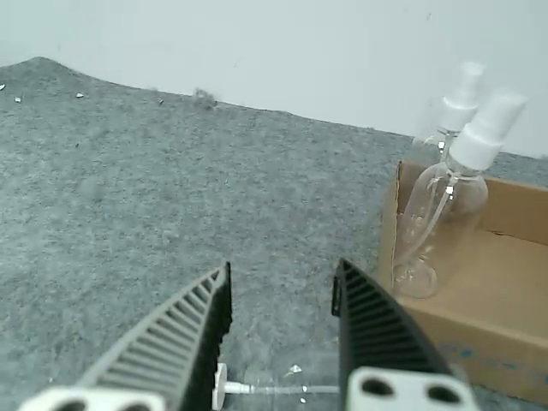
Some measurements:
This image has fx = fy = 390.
measured depth of the surface at (x=296, y=224) (centimeters) = 33.5
range to the surface at (x=297, y=144) (centimeters) = 44.0
depth separation the surface at (x=488, y=163) to the surface at (x=163, y=247) (centimeters) = 8.7
